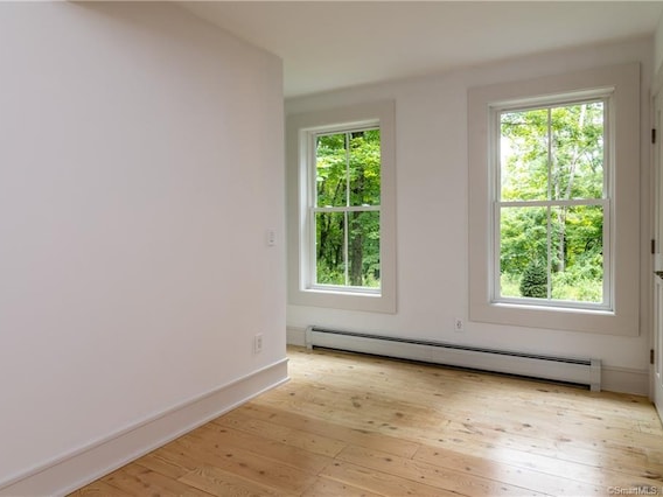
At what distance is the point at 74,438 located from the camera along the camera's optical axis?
2077 millimetres

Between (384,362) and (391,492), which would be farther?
(384,362)

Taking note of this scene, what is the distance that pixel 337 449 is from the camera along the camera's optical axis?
2408mm

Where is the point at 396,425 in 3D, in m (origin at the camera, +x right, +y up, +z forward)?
(0.37, -1.02, 2.70)

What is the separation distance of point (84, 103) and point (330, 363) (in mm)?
2676

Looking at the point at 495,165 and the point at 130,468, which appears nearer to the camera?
the point at 130,468

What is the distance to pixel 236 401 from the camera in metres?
3.00

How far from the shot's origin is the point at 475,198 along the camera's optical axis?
362 centimetres

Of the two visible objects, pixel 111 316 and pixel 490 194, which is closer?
pixel 111 316

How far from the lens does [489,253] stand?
3.63 meters

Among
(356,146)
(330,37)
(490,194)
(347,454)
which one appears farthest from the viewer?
(356,146)

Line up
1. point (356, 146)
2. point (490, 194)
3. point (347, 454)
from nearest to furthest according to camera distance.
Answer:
point (347, 454) < point (490, 194) < point (356, 146)

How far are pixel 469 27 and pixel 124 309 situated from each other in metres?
2.56

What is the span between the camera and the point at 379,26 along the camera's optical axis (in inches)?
111

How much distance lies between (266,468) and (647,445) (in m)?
1.95

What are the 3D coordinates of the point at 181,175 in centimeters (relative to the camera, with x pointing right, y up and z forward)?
(-83, 40, 259)

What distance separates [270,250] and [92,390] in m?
1.47

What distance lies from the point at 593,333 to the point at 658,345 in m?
0.51

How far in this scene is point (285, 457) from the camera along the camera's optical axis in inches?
91.8

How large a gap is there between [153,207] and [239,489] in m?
1.43

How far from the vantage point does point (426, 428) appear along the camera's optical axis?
264 cm

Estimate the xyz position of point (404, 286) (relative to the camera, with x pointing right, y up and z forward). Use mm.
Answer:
(620, -322, 3981)

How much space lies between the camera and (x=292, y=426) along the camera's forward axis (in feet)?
8.86
